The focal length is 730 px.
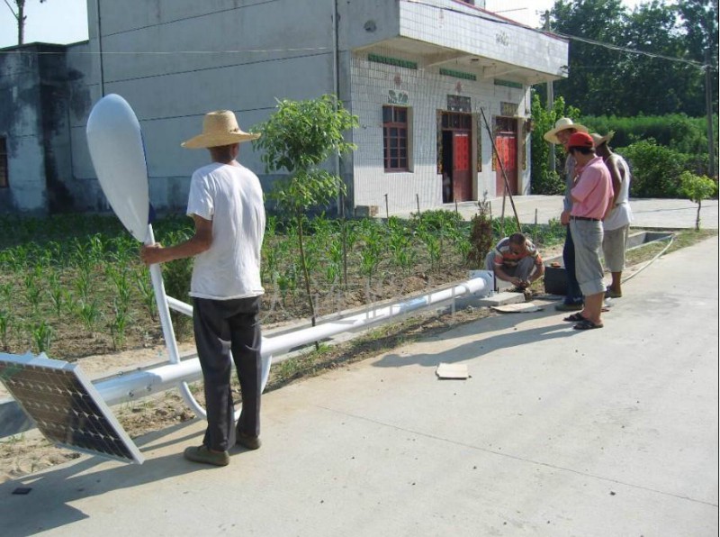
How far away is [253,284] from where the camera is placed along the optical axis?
13.6 feet

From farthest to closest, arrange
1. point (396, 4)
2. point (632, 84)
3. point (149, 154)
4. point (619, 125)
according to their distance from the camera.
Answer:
point (632, 84) → point (619, 125) → point (149, 154) → point (396, 4)

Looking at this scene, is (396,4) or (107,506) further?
(396,4)

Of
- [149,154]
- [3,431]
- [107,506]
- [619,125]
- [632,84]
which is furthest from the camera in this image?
[632,84]

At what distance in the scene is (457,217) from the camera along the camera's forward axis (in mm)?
13805

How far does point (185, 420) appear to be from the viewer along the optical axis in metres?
4.97

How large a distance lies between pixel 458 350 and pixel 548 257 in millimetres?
5278

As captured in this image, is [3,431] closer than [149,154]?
Yes

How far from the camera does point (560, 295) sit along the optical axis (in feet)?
28.3

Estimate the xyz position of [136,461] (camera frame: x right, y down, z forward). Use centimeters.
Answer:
(-114, 98, 369)

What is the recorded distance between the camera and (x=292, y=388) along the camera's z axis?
5527 mm

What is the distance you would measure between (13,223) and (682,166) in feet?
75.1

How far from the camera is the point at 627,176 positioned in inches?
330

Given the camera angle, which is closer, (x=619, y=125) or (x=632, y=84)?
(x=619, y=125)

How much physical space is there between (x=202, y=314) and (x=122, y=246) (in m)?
6.97

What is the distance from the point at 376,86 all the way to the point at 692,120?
25546 mm

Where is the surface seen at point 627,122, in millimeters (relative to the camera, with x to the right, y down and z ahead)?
(14168, -7739, 38375)

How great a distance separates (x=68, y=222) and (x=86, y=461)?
53.3 ft

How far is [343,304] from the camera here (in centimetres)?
828

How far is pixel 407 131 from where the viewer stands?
19.4 meters

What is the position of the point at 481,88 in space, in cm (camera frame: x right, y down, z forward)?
(376, -554, 2236)

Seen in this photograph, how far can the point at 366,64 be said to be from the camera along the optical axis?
17.4m

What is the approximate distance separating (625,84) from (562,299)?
165 feet
